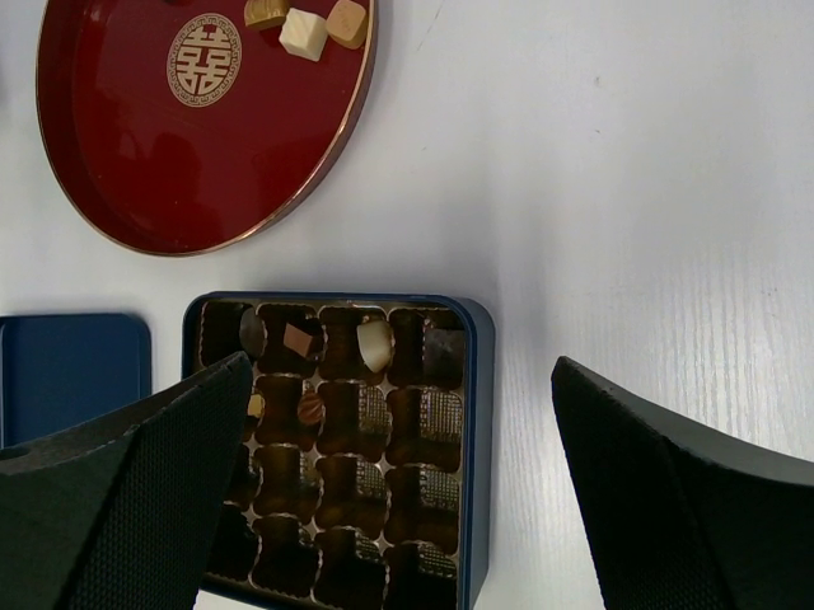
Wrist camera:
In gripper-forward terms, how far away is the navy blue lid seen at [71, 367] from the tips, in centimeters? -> 14.5cm
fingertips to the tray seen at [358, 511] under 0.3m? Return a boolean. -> True
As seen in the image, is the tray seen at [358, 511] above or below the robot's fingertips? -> Below
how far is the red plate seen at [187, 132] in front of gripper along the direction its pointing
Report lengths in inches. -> 10.2in
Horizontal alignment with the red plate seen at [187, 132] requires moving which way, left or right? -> Left
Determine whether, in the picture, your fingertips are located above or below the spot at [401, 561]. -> Above
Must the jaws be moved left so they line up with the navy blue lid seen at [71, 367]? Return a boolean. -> True
